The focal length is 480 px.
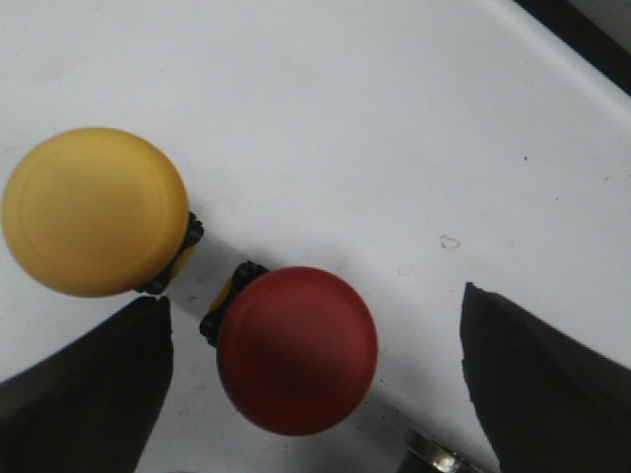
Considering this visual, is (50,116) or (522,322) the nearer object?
(522,322)

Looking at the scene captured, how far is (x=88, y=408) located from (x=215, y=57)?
151 millimetres

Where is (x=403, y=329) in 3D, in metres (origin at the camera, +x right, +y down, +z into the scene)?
(0.036, 0.047, 0.198)

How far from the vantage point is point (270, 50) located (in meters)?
0.200

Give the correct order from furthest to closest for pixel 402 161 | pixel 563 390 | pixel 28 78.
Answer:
pixel 402 161
pixel 28 78
pixel 563 390

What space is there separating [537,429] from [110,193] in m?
0.097

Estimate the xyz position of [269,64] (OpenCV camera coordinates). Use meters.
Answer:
(-0.019, -0.062, 0.199)

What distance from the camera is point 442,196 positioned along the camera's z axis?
0.210 m

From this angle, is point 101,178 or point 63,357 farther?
point 101,178

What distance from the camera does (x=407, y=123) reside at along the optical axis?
21.1cm

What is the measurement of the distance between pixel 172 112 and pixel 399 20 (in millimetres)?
108

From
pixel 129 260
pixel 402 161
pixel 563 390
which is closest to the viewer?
pixel 563 390

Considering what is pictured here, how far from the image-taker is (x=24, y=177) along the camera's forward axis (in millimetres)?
106

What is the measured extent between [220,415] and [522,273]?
0.457 feet

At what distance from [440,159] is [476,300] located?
4.40 inches

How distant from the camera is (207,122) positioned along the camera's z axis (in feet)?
0.624

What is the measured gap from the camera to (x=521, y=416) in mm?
89

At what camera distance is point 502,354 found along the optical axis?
0.097m

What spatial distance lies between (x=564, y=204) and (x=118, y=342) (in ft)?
0.672

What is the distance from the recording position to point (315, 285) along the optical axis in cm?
11.7

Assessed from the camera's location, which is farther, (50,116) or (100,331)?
(50,116)

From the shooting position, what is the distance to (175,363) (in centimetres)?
17.7

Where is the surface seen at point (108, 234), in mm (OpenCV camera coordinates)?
(-46, 4, 107)
